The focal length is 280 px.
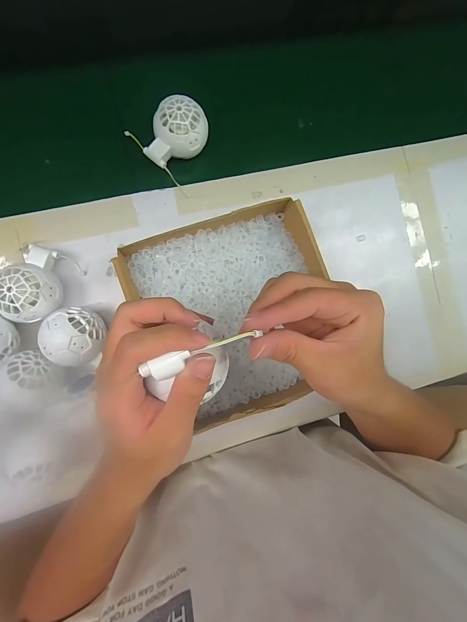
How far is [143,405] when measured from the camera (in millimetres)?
174

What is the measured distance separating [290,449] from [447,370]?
267mm

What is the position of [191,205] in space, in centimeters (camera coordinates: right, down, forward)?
(-5.3, -13.4, 36.0)

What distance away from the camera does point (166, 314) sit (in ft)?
0.60

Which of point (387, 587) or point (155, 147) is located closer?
point (387, 587)

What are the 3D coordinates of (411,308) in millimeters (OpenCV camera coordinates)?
(250, -4, 399)

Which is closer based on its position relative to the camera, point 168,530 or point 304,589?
point 304,589

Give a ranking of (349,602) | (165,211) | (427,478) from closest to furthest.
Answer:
(349,602) → (427,478) → (165,211)

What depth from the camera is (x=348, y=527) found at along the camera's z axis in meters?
0.21

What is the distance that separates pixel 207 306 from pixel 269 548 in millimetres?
223

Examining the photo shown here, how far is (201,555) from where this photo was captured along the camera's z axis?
23.0cm

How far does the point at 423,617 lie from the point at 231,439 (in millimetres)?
243

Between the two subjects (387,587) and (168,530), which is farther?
(168,530)

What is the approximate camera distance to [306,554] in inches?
7.88

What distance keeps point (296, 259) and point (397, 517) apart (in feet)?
0.83

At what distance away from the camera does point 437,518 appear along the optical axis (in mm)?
209

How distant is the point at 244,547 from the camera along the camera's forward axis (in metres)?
0.22

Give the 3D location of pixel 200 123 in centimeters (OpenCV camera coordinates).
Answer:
(-3.8, -21.8, 32.8)

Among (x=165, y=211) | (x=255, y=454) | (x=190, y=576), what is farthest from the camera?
(x=165, y=211)

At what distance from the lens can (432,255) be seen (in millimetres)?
398

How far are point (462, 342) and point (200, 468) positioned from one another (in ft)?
1.32

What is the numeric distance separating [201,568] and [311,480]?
11.2cm

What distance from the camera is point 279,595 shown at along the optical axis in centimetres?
18.5
